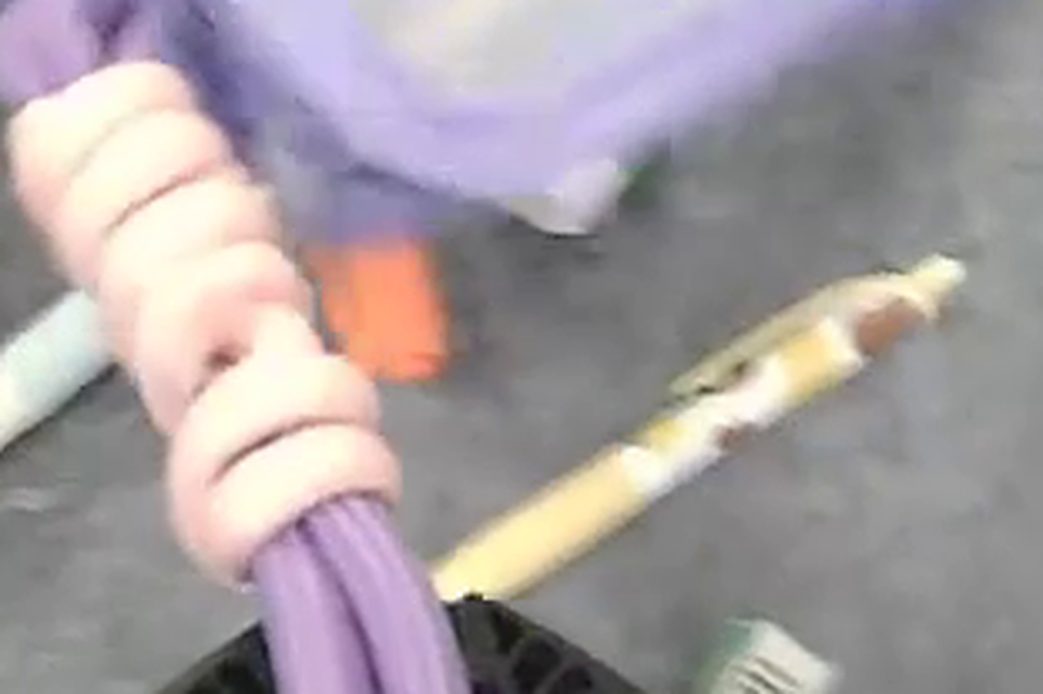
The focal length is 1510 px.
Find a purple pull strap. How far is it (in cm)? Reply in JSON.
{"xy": [353, 571], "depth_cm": 11.0}
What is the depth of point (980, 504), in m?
0.284
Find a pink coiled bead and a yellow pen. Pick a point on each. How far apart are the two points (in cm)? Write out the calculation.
Pink coiled bead: pixel (196, 306), depth ≈ 11.5 cm
Yellow pen: pixel (699, 430), depth ≈ 26.4 cm
Difference across the image ≈ 5.6 cm
Depth difference = 26.4 − 11.5 = 14.9 cm
Straight-line distance = √(difference across the image² + depth difference²) = √(5.6² + 14.9²) = 15.9 cm
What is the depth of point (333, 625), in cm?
10.8
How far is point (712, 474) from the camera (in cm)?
27.2
